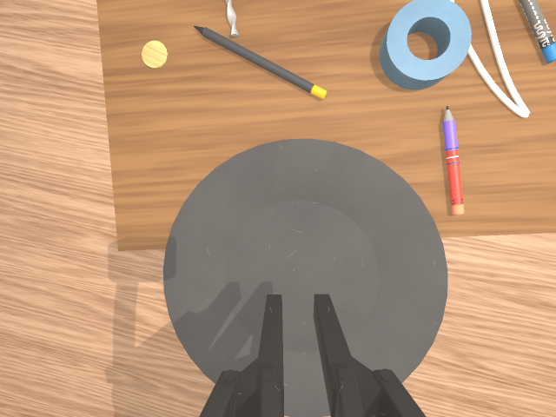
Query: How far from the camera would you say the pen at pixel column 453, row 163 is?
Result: 21.4 centimetres
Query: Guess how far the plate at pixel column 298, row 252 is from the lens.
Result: 23.2 centimetres
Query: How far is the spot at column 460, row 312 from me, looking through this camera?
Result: 22.8 centimetres
